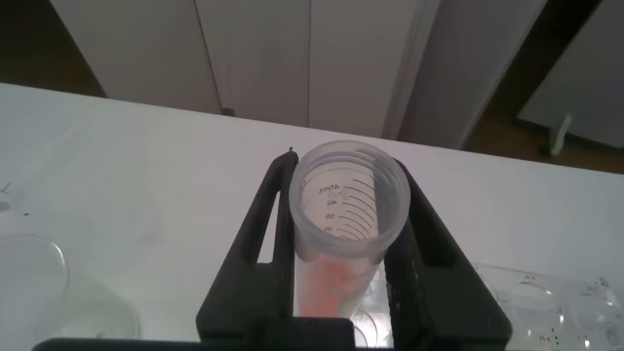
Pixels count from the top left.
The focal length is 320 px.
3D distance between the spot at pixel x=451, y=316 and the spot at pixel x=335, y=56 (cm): 93.0
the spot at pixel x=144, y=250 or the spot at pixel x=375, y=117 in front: spot at pixel x=144, y=250
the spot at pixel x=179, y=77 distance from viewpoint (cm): 122.0
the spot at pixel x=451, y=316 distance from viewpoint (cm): 6.4
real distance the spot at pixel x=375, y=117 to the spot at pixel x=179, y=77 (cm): 78.0
